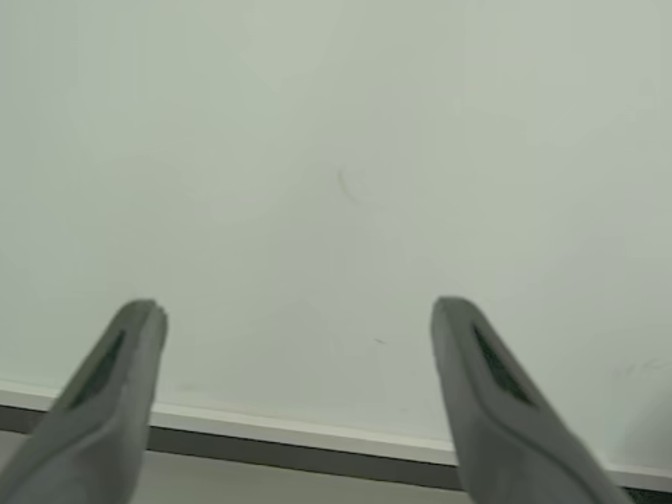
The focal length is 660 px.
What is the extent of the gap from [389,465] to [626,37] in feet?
1.740

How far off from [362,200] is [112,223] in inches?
9.98

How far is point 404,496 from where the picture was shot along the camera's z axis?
804 millimetres

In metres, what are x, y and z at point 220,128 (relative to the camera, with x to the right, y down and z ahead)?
(-0.110, -0.117, 0.615)

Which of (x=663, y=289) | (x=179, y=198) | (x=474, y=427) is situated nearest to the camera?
(x=474, y=427)

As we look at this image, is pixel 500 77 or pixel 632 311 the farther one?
pixel 632 311

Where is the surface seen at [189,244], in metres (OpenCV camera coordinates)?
(-0.151, -0.008, 0.664)

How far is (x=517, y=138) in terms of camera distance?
0.635 m

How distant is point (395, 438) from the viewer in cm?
78.7

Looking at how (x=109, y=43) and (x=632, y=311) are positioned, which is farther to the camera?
(x=632, y=311)

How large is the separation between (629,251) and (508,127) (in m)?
0.192

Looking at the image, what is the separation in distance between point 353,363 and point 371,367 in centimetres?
2.0

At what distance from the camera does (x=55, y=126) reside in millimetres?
604

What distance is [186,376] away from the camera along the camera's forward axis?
739 millimetres

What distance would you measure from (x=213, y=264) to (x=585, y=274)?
1.267 ft

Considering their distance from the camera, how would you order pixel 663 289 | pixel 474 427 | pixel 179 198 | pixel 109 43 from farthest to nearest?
1. pixel 663 289
2. pixel 179 198
3. pixel 109 43
4. pixel 474 427

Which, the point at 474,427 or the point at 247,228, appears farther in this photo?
the point at 247,228

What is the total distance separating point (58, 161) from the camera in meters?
0.618

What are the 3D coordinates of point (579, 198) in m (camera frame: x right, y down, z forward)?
(0.237, -0.052, 0.666)

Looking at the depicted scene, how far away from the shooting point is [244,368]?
73.7 centimetres

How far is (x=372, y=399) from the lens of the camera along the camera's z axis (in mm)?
765

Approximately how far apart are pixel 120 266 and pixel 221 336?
0.134 metres

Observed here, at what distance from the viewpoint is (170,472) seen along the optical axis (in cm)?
76.0
